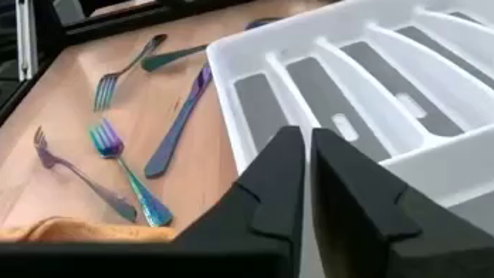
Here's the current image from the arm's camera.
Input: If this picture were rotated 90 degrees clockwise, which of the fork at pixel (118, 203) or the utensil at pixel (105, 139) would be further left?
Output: The fork
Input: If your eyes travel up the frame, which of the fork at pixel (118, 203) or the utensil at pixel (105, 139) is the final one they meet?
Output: The utensil
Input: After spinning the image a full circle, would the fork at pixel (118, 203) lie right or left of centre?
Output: Left
